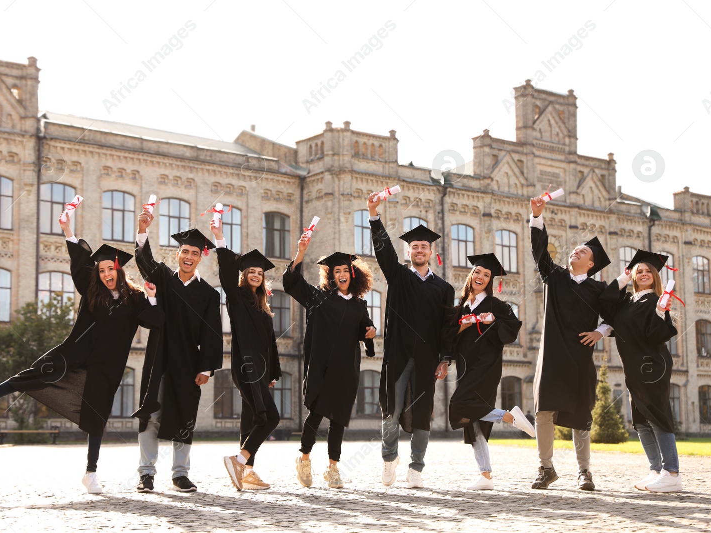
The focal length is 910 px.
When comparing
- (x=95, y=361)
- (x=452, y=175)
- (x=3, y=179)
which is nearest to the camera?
(x=95, y=361)

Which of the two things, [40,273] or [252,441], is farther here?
[40,273]

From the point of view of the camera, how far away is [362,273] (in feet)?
34.1

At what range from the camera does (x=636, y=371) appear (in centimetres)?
956

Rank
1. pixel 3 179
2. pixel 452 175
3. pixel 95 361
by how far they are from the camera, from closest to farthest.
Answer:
1. pixel 95 361
2. pixel 3 179
3. pixel 452 175

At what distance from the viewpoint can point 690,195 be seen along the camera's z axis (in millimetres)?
46776

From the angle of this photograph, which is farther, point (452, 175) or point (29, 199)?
point (452, 175)

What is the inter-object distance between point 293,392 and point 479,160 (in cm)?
1341

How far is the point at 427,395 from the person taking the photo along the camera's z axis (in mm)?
9763

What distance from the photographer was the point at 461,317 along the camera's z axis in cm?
995

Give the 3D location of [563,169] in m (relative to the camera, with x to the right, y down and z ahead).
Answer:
(9.80, -4.57, 42.94)

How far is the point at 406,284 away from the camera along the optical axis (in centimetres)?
1011

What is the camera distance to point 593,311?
32.7 ft

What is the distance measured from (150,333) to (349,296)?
2.25 meters

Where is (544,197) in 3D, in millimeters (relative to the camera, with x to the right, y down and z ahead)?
(1893, -691, 9130)

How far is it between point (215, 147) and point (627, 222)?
788 inches

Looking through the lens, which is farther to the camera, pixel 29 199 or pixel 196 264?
pixel 29 199

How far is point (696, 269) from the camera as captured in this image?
151 ft

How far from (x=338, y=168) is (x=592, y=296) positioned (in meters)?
26.4

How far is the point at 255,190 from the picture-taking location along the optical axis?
35599 mm

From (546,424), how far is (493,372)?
0.78m

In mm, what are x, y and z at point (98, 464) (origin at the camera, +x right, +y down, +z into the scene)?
(-4113, 3168, 14535)

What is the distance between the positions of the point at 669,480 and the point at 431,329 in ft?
9.42
